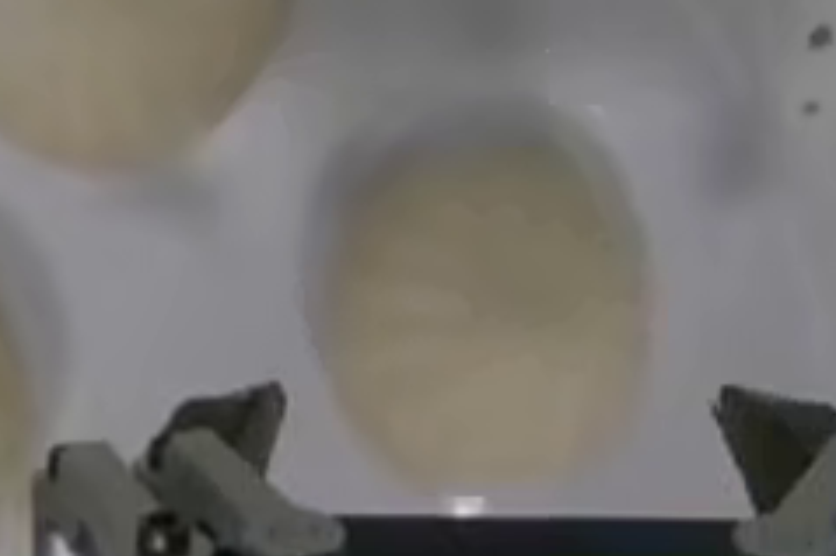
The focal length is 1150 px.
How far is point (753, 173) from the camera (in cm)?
29.4
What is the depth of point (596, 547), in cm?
16.2
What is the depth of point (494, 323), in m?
0.289
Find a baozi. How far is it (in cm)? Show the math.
Pixel: (480, 305)
Endpoints: (484, 148), (484, 487)
Size in pixels = 487 - 148 = 339 px
Physical size ≈ 8.5 cm
Depth = focal length * physical size / size in pixels = 1150 * 8.5 / 339 = 28.8 cm
